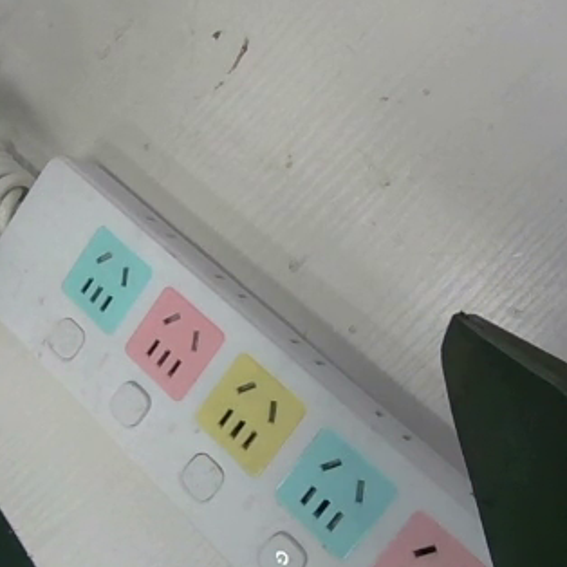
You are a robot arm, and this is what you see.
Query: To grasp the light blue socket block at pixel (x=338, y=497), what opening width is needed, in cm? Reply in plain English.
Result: The light blue socket block at pixel (x=338, y=497): about 3.3 cm.
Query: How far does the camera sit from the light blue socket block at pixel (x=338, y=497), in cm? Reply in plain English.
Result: Estimated at 27.1 cm.
